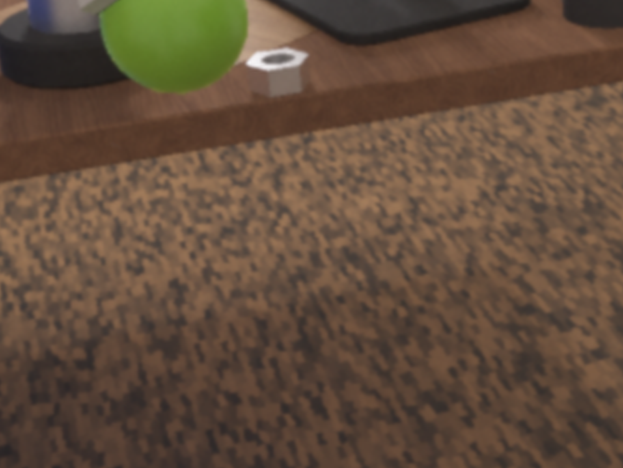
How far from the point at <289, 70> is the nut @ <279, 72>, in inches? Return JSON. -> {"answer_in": 0.3}
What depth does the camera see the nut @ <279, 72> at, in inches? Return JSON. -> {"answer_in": 41.7}
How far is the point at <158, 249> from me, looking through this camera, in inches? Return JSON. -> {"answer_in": 104.1}
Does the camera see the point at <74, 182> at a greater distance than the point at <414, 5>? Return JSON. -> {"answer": true}
